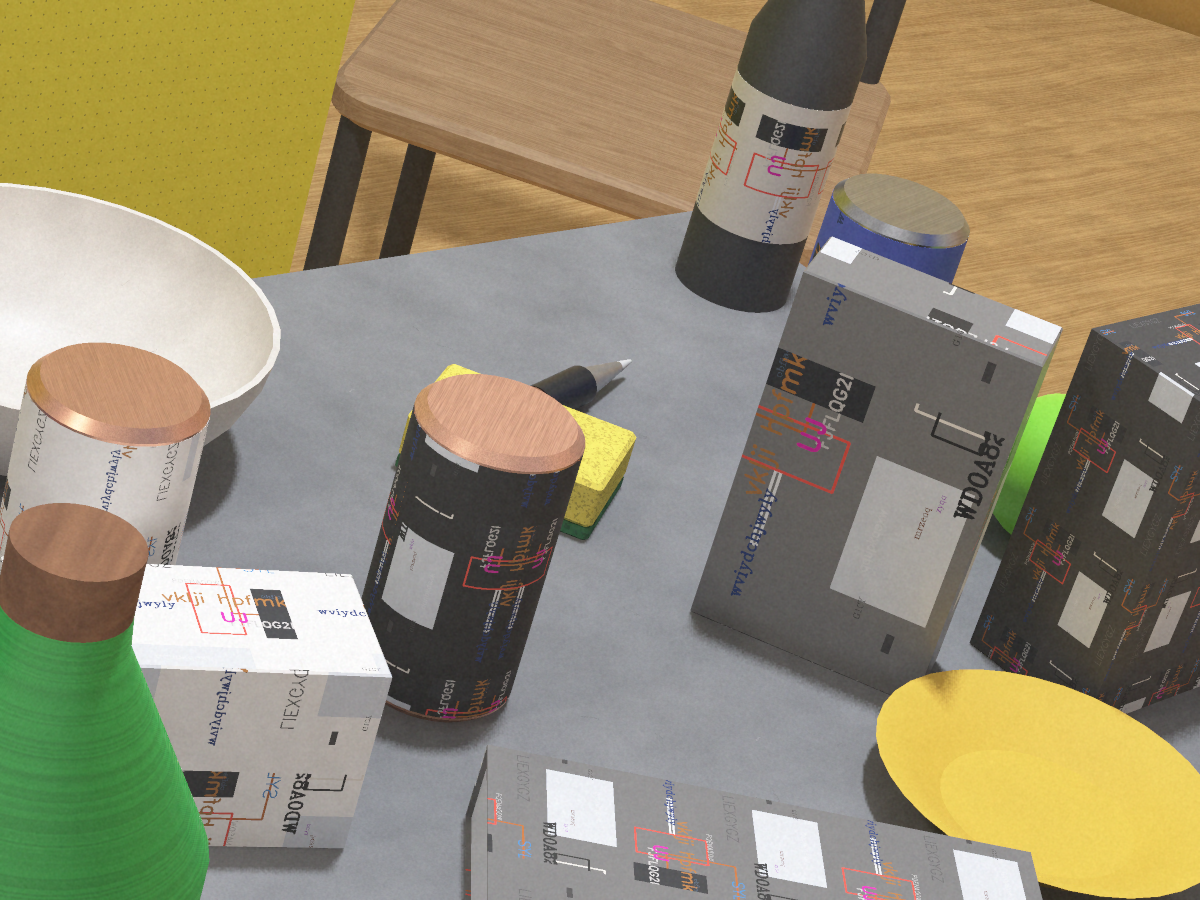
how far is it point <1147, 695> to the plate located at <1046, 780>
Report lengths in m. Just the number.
0.09
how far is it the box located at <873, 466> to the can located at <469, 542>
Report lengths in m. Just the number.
0.19
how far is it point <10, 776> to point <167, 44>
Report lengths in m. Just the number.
1.19
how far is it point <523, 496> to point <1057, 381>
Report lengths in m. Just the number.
2.42
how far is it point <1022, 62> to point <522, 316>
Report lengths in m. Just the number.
2.96
